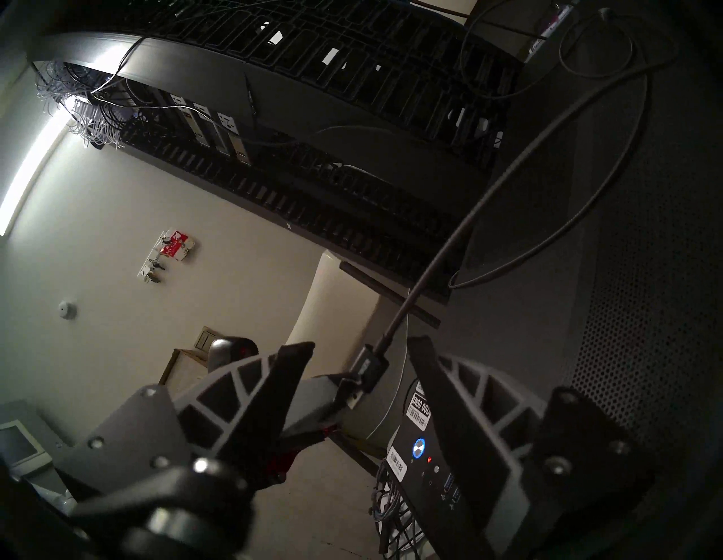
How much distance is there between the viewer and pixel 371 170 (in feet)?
1.624

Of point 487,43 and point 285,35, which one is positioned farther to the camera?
point 487,43

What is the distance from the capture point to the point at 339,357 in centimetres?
79.9

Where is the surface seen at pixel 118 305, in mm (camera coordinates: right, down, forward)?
(-957, 131, 962)

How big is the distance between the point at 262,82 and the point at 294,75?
0.196ft

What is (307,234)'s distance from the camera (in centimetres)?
105.7

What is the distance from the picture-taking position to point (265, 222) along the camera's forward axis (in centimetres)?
112.6

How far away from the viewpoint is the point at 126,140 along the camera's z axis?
931mm

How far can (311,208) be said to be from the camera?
3.369 feet

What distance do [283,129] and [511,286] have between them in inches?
18.41

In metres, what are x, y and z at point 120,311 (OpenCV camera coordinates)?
(-0.943, 0.154, 0.959)

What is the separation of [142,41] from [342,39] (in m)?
0.356

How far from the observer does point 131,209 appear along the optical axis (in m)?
1.043

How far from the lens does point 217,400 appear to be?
0.238 ft

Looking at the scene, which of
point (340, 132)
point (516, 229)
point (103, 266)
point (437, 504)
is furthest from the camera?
point (103, 266)

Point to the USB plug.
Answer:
(368, 370)

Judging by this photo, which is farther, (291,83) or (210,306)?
(210,306)

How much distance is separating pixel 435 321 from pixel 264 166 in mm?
831
